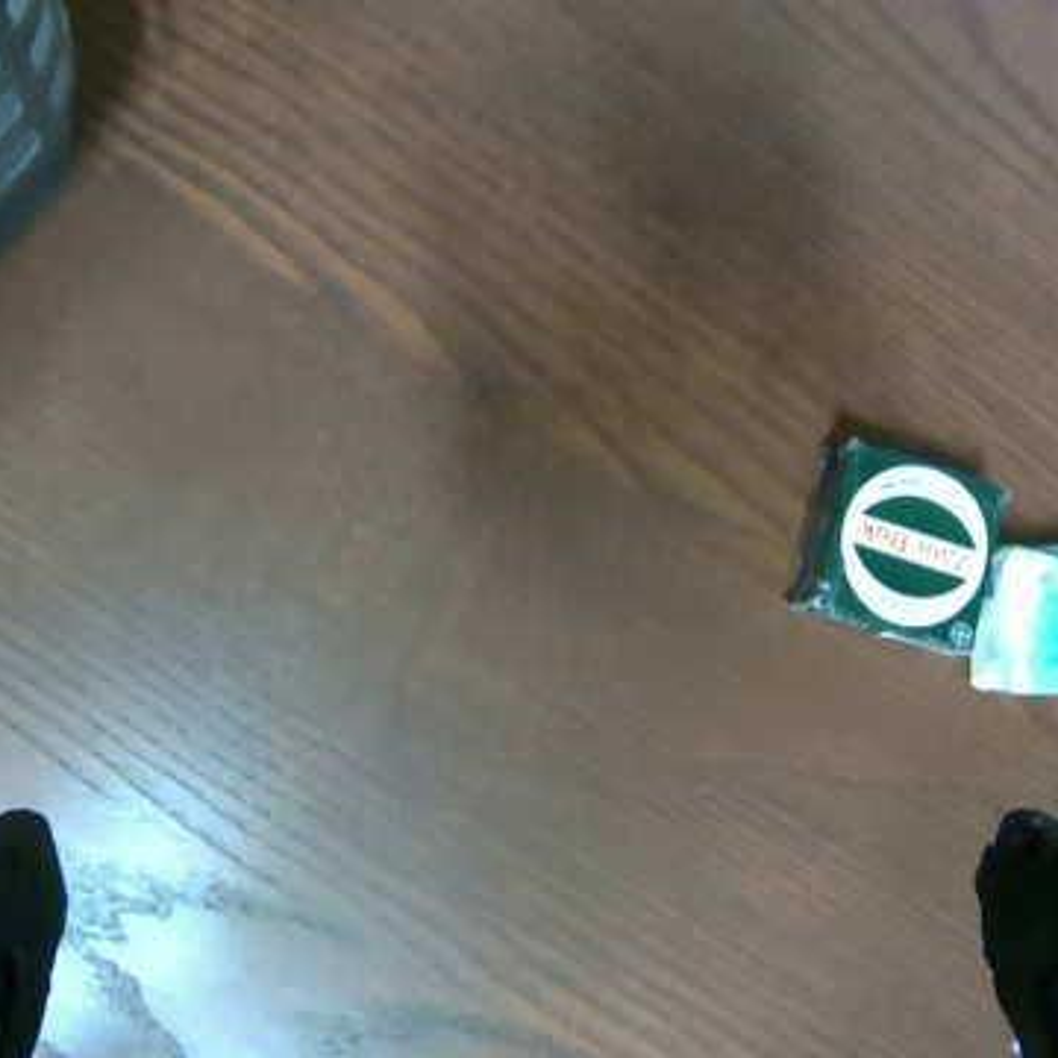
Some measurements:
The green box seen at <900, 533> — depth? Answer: 0.330 m
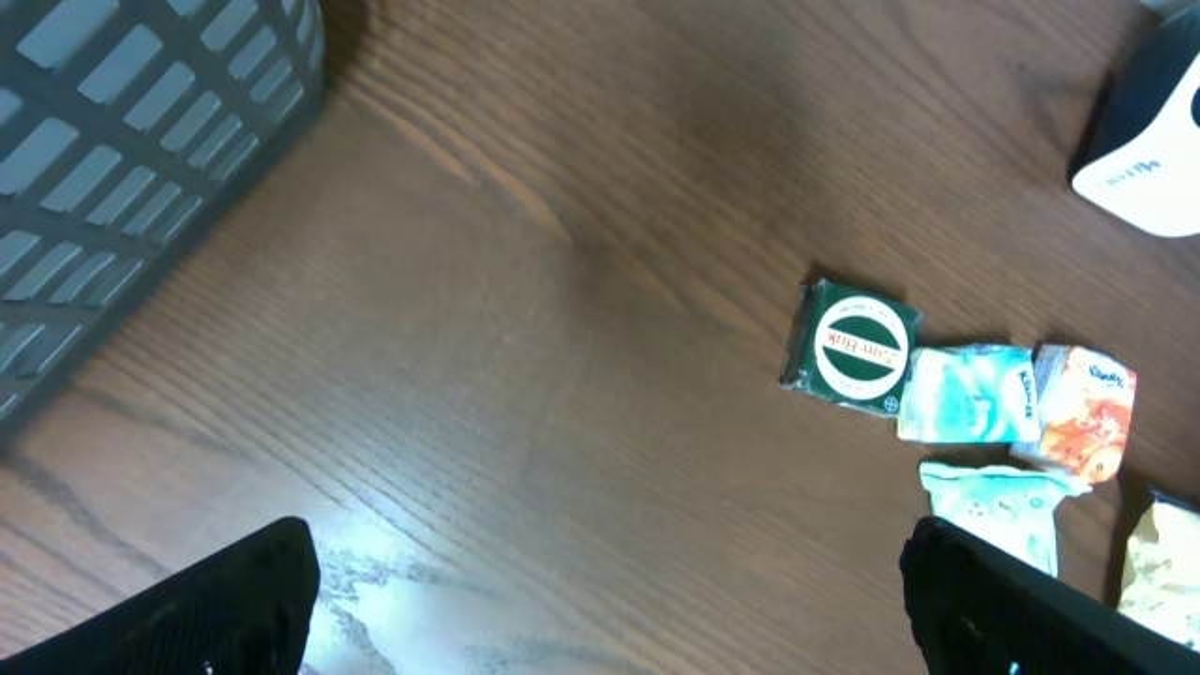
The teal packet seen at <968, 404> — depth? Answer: 0.332 m
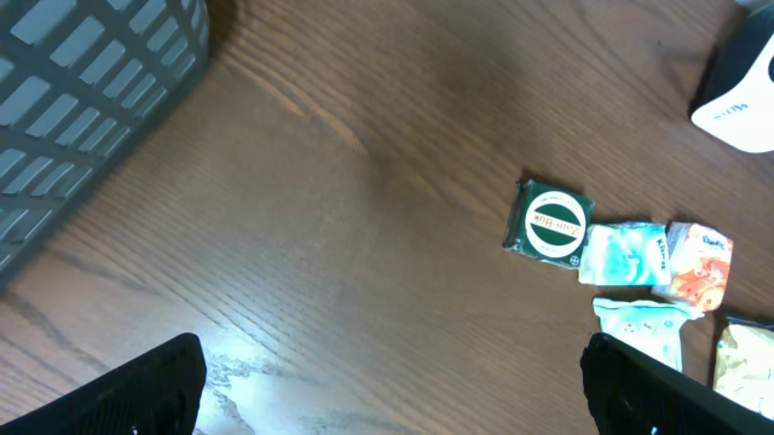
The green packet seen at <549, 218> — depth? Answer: 0.330 m
